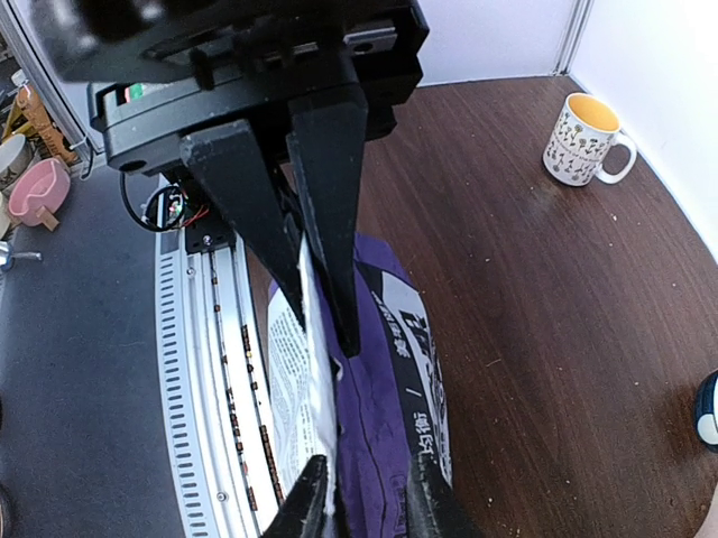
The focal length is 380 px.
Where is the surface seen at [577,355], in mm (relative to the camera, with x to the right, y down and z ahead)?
(250, 105, 392)

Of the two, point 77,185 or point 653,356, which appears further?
point 77,185

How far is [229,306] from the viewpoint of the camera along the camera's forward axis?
1.423 ft

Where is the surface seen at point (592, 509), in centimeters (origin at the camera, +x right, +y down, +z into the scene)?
(24.8, 26.4, 30.3)

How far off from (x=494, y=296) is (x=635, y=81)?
0.55 metres

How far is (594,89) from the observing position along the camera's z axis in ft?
2.16

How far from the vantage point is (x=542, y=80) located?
66.7cm

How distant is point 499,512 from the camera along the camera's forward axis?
31.3cm

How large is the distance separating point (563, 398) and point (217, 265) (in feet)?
1.46

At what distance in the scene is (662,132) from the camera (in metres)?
0.52

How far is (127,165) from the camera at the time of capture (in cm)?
8.8

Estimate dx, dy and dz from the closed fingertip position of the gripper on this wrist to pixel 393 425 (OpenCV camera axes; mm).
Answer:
(8, -2, 26)

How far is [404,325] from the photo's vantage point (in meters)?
0.16

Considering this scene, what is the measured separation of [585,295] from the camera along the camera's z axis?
429 millimetres

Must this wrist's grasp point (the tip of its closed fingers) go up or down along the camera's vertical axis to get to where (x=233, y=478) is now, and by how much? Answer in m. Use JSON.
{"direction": "down", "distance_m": 0.164}

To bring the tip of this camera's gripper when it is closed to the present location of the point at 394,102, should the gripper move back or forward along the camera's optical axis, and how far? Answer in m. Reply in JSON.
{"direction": "forward", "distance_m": 0.044}

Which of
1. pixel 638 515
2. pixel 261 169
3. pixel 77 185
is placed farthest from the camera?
pixel 77 185

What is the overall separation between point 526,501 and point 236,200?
39.7 centimetres

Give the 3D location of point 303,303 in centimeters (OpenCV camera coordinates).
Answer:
(-1.8, 1.1, 10.8)

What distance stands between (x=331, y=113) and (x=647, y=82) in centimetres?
74.8

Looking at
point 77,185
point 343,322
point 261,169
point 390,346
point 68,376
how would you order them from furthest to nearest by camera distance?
point 77,185 > point 68,376 > point 390,346 > point 343,322 > point 261,169

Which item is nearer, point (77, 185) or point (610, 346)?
point (610, 346)

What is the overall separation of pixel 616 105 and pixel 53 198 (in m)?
1.06

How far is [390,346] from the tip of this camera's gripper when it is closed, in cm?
5.3

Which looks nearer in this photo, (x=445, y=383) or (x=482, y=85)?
(x=445, y=383)

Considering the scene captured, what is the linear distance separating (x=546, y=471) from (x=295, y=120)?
40.8cm

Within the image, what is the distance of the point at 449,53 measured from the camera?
2.085ft
